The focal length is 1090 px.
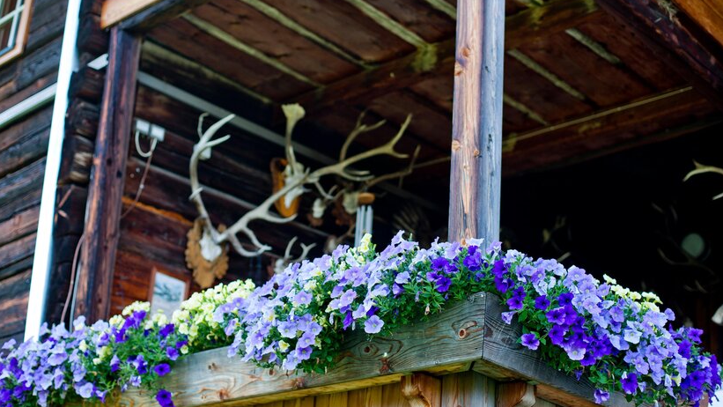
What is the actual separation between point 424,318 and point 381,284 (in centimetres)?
21

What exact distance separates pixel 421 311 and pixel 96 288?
8.83 ft

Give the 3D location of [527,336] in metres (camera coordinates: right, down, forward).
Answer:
(0.62, 0.49, 4.04)

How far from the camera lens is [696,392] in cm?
456

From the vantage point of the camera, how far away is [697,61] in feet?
20.4

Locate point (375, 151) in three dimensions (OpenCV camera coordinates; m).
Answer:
(0.10, -0.38, 7.92)

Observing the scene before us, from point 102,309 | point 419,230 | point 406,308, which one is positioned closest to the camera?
point 406,308

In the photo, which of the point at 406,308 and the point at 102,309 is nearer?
the point at 406,308

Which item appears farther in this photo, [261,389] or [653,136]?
[653,136]

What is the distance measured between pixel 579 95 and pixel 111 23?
10.5 ft

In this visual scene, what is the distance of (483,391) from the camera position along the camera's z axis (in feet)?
13.6

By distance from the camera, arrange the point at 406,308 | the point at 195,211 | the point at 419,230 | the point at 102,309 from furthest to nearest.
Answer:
the point at 419,230
the point at 195,211
the point at 102,309
the point at 406,308

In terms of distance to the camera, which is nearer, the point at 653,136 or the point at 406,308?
the point at 406,308

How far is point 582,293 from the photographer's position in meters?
4.13

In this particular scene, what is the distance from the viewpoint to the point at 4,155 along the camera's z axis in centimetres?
737

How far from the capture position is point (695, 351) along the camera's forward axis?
180 inches

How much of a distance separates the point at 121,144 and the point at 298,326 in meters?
2.66

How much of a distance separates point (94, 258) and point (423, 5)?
248 centimetres

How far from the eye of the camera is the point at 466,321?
4024 millimetres

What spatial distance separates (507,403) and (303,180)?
3931 mm

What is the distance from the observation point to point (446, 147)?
8506mm

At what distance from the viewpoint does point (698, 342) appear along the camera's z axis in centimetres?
460

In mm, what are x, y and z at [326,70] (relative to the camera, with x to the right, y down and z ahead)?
(-246, -925, 7585)
